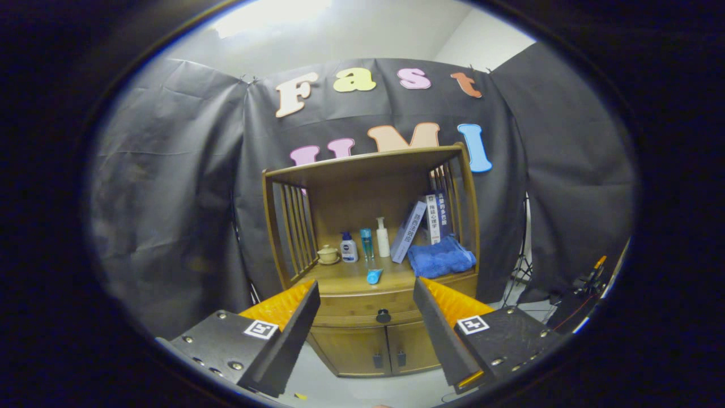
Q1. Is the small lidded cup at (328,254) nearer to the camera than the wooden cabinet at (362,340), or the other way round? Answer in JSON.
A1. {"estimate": "wooden cabinet"}

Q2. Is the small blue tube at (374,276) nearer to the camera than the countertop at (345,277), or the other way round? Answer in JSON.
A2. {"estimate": "small blue tube"}

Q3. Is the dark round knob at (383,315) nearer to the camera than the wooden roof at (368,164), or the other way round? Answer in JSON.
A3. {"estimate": "dark round knob"}

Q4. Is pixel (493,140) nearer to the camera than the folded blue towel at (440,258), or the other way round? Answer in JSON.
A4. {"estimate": "folded blue towel at (440,258)"}

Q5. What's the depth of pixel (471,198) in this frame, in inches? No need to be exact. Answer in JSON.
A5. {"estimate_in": 17}

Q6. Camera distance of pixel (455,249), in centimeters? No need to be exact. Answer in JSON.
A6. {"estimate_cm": 49}

